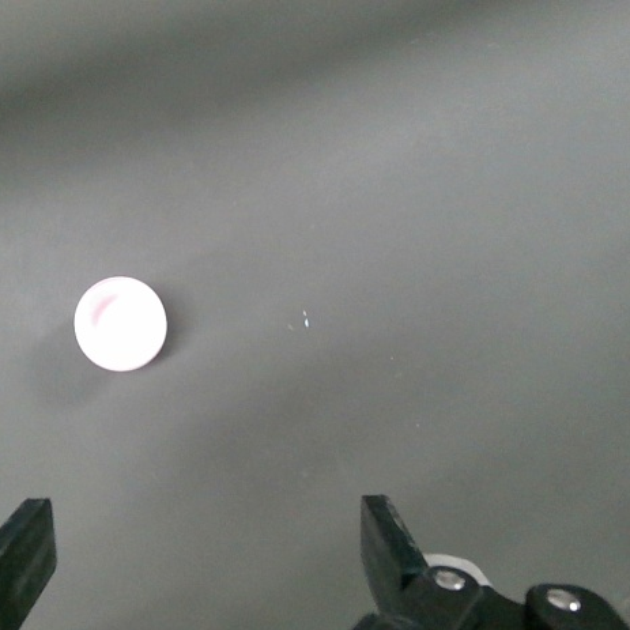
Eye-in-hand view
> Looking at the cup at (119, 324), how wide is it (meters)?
I'd say 0.078 meters.
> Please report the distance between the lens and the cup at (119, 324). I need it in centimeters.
46.3 centimeters, roughly.
